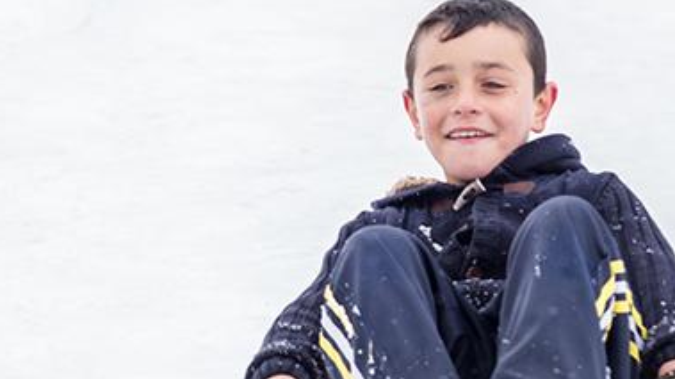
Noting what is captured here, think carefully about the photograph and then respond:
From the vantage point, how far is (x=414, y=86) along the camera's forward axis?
2.76 meters

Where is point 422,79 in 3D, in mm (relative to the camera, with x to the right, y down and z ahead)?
(136, -175, 2705)

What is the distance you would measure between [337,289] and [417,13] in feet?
14.9

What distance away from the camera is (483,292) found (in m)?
2.52

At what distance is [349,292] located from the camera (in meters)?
2.40

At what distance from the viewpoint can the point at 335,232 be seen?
169 inches

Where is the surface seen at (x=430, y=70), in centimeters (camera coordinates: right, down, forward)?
(15, -19, 269)

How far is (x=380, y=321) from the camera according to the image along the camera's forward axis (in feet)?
7.63

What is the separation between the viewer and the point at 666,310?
7.82 ft

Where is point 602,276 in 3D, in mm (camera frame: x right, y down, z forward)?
(367, 121, 2354)

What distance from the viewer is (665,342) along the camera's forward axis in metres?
2.34

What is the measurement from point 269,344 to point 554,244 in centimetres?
46

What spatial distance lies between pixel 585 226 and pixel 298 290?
1.55 metres

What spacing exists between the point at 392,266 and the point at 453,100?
1.32 ft

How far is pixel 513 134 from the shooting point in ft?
8.83

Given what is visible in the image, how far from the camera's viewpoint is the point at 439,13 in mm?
2733
